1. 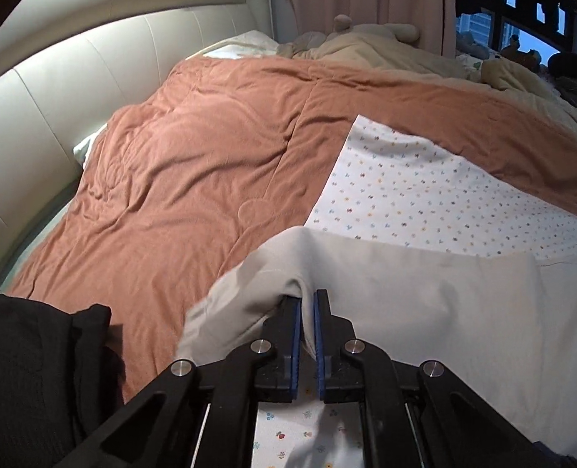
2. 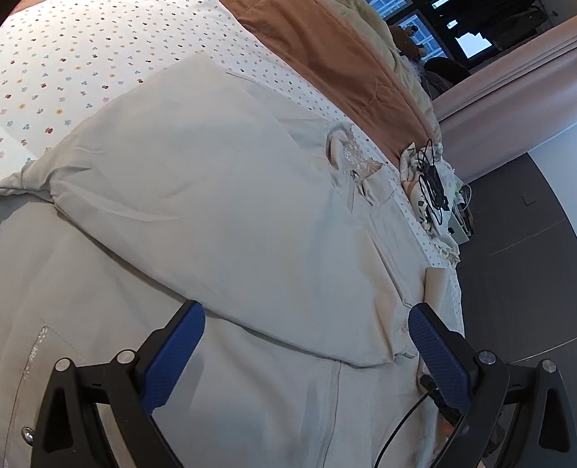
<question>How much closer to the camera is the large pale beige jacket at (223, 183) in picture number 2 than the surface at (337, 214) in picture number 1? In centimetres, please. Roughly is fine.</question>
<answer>12 cm</answer>
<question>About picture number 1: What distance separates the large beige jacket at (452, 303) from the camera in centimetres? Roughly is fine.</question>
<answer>27 cm</answer>
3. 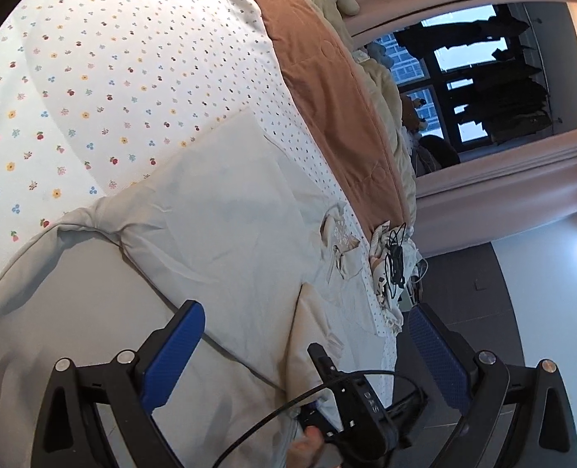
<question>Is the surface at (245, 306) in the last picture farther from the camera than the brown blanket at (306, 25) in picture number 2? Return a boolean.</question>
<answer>false</answer>
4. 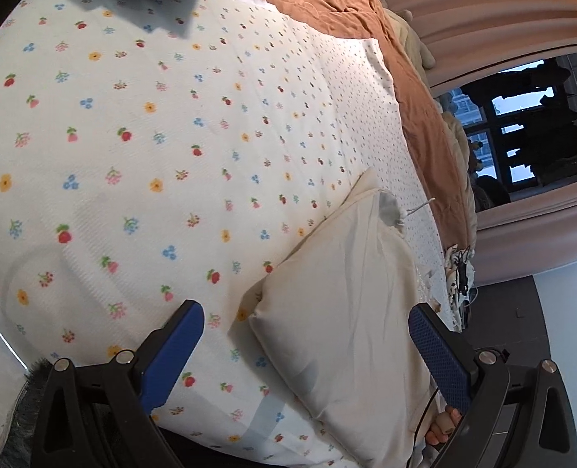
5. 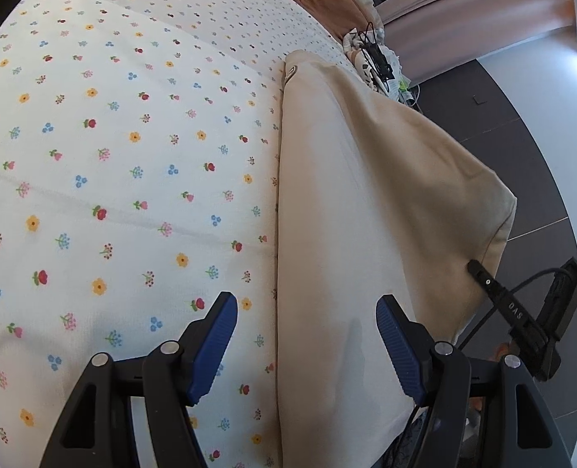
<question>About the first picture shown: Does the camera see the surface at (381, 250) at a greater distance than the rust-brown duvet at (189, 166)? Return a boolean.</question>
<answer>false</answer>
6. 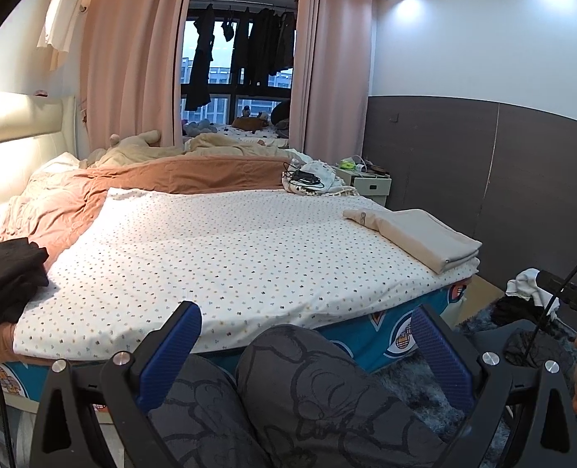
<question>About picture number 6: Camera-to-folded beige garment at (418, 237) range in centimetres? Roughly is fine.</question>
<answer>65 cm</answer>
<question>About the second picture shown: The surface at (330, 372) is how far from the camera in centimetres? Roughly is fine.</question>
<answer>23 cm</answer>
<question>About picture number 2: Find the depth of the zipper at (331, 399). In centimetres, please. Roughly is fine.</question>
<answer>21 cm</answer>
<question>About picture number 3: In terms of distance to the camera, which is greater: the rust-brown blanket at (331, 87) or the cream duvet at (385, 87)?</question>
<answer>the cream duvet</answer>
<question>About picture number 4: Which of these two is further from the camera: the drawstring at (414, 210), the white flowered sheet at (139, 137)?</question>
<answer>the drawstring</answer>
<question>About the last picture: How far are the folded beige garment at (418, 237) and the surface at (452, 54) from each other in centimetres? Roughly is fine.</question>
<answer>160 cm</answer>
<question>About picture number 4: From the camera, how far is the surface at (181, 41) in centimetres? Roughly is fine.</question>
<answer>13 cm</answer>
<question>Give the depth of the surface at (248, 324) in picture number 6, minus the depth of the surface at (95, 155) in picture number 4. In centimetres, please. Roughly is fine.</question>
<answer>35 cm</answer>
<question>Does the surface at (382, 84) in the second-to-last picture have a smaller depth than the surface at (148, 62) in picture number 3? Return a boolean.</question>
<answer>false</answer>
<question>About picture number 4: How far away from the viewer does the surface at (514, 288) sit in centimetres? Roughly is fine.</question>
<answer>148 cm</answer>
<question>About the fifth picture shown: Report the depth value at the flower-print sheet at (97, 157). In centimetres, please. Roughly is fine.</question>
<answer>11 cm</answer>
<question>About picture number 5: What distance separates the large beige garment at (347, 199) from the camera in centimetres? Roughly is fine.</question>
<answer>20 cm</answer>
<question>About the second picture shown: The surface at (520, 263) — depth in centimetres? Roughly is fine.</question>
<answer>103 cm</answer>
